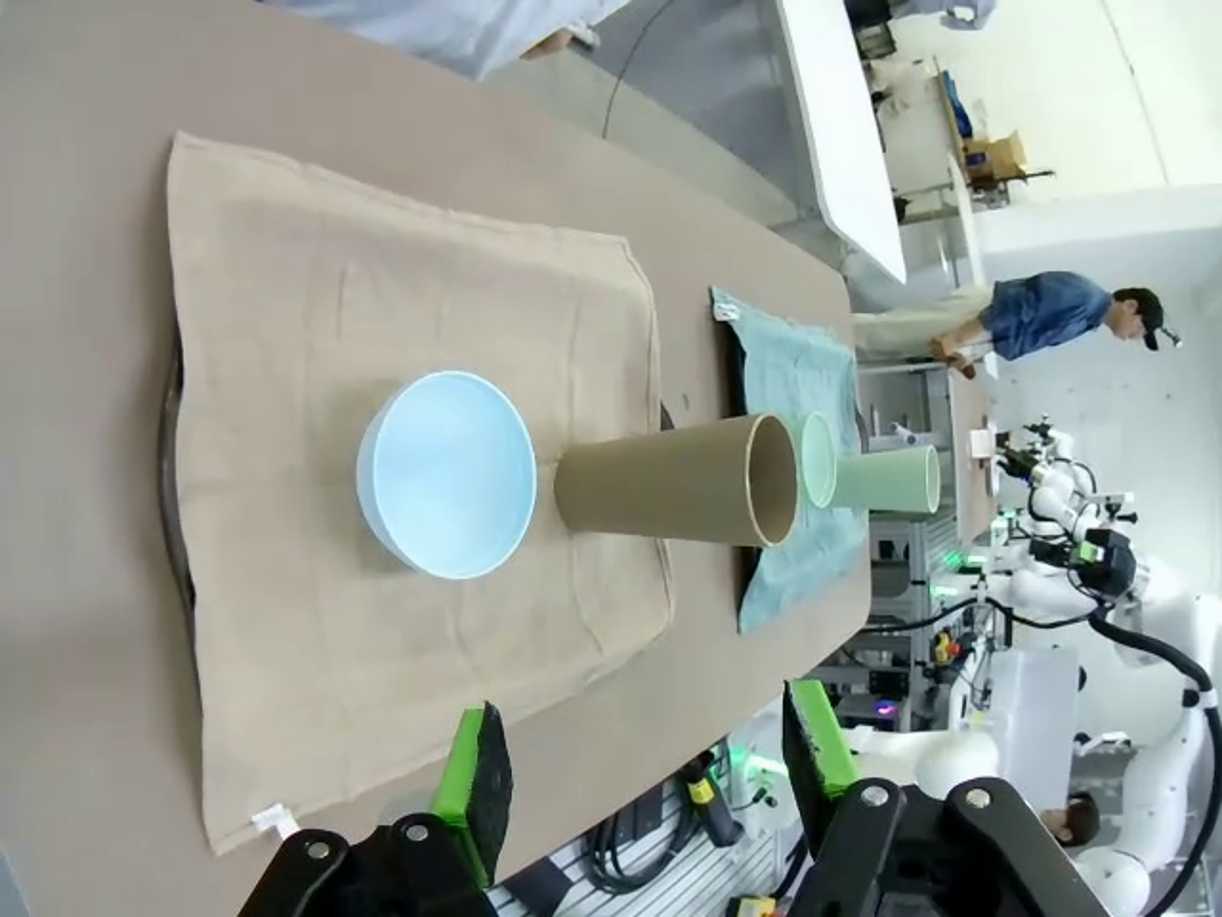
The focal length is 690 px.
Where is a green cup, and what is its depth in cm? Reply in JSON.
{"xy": [902, 478], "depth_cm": 81.2}
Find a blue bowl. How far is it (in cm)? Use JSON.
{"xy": [447, 486], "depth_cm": 40.0}
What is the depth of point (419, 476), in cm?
38.7
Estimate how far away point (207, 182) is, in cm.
31.2
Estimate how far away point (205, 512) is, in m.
0.316
